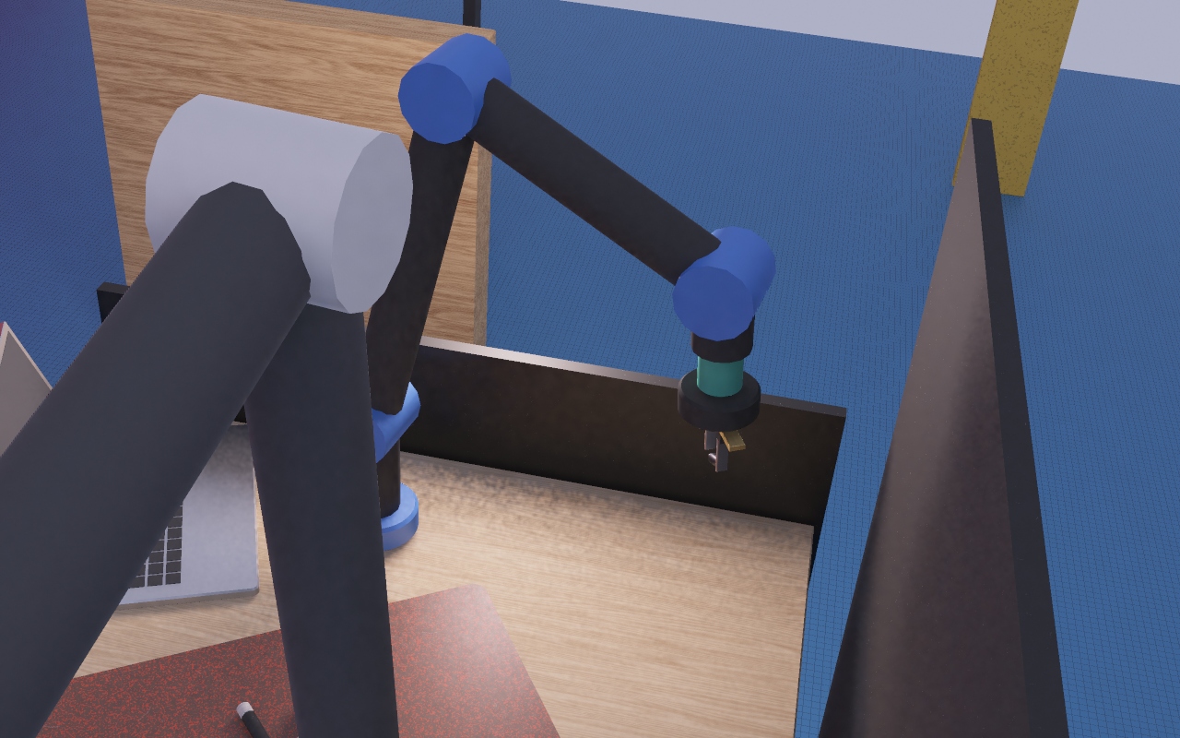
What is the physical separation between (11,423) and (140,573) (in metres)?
0.216

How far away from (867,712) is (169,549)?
787 mm

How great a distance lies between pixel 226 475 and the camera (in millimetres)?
1637

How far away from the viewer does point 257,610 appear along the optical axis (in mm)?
1472

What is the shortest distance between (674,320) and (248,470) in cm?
201.2

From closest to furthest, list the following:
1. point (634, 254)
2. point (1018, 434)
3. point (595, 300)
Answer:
point (1018, 434), point (634, 254), point (595, 300)

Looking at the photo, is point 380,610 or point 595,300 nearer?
point 380,610

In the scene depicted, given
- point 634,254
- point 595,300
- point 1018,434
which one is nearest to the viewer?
point 1018,434

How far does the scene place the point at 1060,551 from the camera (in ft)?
9.454

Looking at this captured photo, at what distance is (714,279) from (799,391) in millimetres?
2143

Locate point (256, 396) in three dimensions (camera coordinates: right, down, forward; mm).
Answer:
(-199, 16, 803)

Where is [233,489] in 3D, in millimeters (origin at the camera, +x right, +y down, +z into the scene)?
(-428, 144, 1617)

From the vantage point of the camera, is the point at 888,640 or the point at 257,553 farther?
the point at 257,553

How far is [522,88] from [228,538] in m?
3.407

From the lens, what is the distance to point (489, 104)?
4.016 ft

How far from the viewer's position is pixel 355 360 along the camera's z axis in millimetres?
803

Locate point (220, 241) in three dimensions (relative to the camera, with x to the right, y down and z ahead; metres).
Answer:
(-0.185, -0.064, 0.675)

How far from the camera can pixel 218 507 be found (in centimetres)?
158.8

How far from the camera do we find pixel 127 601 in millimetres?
1454

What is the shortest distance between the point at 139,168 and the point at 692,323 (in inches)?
79.10

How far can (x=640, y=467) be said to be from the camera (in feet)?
5.462

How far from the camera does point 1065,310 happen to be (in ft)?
12.218

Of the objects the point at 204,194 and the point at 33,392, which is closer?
the point at 204,194
